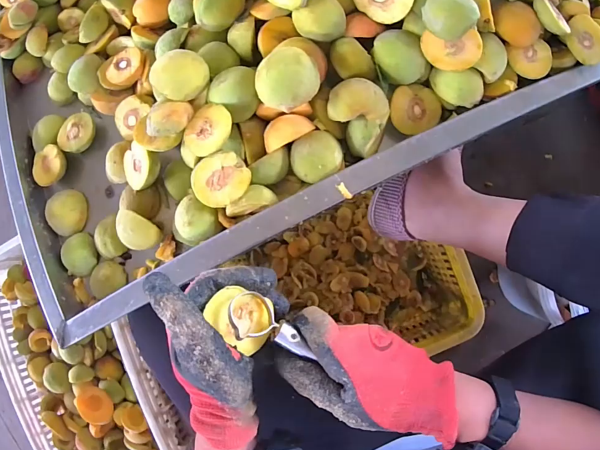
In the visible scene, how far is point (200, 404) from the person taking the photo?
25.4 cm

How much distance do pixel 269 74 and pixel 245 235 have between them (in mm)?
152

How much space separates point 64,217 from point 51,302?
4.26 inches

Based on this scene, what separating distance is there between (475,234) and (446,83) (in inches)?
6.42

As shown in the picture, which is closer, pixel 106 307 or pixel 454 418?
pixel 454 418

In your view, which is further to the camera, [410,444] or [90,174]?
[90,174]

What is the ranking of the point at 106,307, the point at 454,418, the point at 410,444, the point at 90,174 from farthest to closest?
1. the point at 90,174
2. the point at 106,307
3. the point at 410,444
4. the point at 454,418

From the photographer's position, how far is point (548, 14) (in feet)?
0.969

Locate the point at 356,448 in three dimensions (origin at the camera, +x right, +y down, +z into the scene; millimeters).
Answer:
(74, 284, 421)

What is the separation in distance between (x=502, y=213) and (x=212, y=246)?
30.1cm

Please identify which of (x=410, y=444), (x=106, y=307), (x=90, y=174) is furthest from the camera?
(x=90, y=174)

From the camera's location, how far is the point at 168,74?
0.327 m

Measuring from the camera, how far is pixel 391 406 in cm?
24.0

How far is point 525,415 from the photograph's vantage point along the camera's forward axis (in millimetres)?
242

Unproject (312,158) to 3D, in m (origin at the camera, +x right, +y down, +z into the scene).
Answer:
(0.011, -0.063, 0.358)

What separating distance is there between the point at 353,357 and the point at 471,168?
0.697 m

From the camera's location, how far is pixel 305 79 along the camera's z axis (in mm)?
322

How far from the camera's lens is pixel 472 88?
0.353 m

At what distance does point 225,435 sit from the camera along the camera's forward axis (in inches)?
9.84

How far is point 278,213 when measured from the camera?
1.176 ft

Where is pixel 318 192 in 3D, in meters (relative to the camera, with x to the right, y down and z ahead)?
(0.017, -0.030, 0.356)

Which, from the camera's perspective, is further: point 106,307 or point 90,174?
point 90,174

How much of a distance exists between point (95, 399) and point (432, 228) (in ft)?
1.971
